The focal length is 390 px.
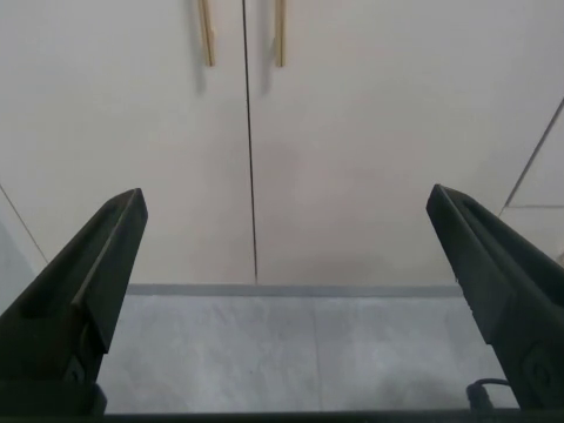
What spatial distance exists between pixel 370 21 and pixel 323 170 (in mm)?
213

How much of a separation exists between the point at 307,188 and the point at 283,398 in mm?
405

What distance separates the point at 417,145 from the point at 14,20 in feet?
1.763

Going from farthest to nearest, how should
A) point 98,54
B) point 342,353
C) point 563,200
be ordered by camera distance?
point 342,353, point 563,200, point 98,54

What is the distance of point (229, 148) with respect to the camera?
54.9 centimetres

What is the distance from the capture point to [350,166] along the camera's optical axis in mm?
578

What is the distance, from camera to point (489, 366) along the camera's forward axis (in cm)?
76.8

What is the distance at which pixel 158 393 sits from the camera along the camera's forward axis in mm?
712

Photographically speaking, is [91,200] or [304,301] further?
[304,301]

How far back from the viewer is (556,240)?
2.334 feet

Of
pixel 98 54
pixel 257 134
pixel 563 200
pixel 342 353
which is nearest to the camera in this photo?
pixel 98 54

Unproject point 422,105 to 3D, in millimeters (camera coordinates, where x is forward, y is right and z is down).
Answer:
(515, 185, -141)

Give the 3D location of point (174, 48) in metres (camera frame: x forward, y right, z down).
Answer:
(0.451, -0.130, -0.196)

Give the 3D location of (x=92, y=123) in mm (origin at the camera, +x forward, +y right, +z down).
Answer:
(515, -265, -122)

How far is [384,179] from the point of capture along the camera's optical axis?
23.48 inches

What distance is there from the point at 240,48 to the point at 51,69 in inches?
9.51

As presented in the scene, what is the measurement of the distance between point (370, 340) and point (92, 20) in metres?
0.739

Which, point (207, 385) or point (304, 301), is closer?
point (207, 385)

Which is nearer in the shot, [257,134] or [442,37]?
[442,37]

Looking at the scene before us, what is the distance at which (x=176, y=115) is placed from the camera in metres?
0.510

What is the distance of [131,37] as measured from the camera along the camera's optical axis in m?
0.440

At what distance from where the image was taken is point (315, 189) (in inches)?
23.85

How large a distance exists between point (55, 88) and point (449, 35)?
1.618 feet
